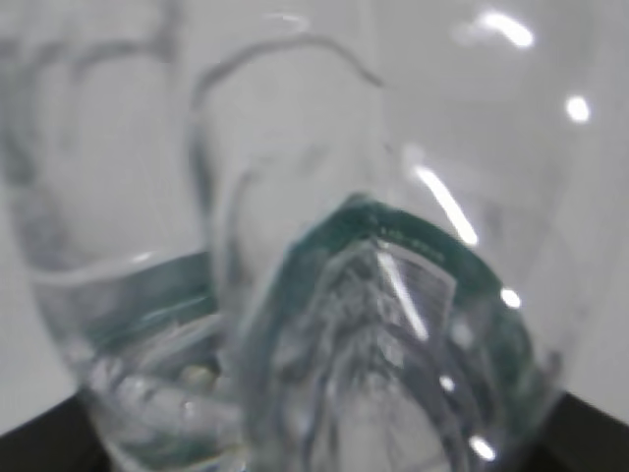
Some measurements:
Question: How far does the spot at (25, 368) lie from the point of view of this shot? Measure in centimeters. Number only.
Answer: 27.5

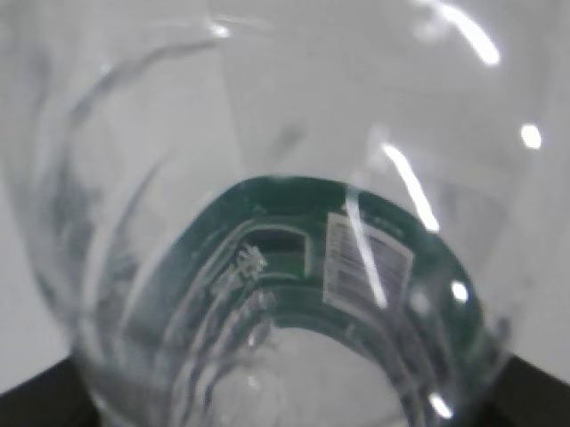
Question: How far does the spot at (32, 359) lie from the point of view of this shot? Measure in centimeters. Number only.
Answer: 33.8

